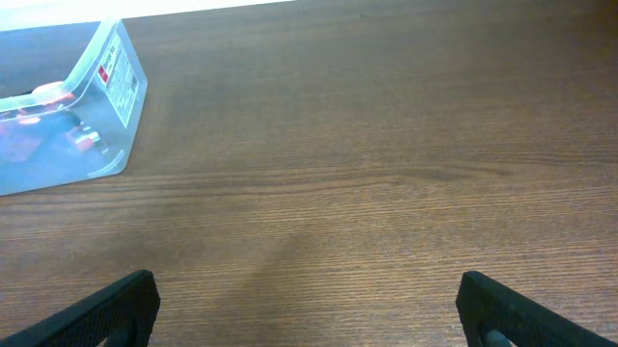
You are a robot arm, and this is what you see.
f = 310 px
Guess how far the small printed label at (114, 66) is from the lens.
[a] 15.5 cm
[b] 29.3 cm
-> [b]
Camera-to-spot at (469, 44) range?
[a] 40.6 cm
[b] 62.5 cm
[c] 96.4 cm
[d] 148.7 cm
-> [a]
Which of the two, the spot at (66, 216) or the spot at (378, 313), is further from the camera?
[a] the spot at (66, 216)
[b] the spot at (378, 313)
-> [a]
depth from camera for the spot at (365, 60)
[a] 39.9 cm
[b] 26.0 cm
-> [a]
